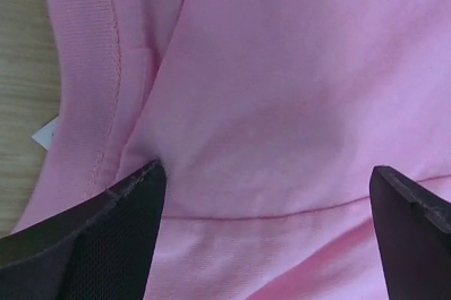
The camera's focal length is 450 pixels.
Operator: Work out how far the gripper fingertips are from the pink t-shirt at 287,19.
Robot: 52 mm in a straight line.
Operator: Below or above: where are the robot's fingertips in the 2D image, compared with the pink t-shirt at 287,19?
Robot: The robot's fingertips appear below the pink t-shirt at 287,19 in the 2D image.
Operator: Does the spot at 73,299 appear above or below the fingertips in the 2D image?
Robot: In the 2D image, the spot at 73,299 is below the fingertips.
